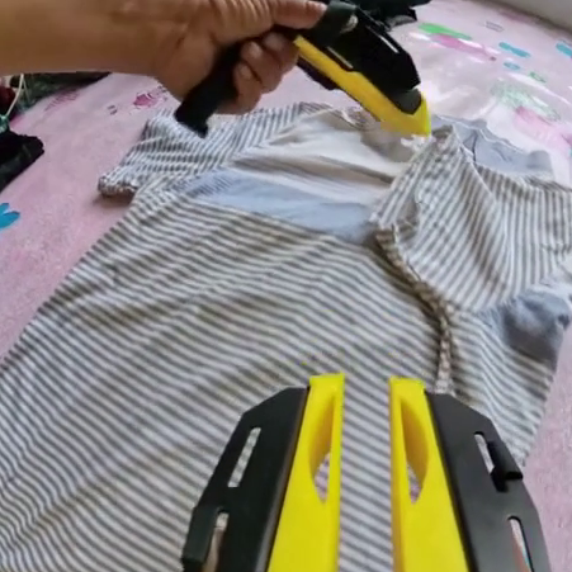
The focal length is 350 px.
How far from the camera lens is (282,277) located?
289 mm

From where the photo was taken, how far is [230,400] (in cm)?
23.4

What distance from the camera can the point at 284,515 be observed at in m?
0.063

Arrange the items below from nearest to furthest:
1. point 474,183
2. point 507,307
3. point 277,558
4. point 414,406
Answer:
point 277,558 < point 414,406 < point 507,307 < point 474,183

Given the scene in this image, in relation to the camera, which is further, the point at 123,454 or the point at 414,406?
the point at 123,454

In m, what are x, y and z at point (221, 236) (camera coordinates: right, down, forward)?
(-0.059, -0.045, 0.327)

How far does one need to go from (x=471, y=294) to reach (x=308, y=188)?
189 millimetres

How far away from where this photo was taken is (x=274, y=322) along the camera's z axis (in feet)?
0.869

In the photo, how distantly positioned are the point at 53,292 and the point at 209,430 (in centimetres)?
22.0

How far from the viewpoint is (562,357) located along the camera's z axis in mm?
239

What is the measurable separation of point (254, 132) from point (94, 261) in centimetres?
23.6

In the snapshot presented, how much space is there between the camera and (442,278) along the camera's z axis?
0.276 m

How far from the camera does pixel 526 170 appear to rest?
38.5 centimetres

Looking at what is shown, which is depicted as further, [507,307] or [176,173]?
[176,173]

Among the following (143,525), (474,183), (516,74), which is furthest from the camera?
(516,74)

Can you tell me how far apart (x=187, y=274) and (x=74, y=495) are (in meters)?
0.194

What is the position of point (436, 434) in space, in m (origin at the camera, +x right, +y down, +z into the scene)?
(0.038, 0.037, 0.079)

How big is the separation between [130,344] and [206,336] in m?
0.066

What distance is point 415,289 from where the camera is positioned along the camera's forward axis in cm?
27.4

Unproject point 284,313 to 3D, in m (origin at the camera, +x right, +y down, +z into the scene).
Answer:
(-0.001, 0.020, 0.268)

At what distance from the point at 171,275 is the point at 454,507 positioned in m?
0.290

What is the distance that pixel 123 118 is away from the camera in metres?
0.523
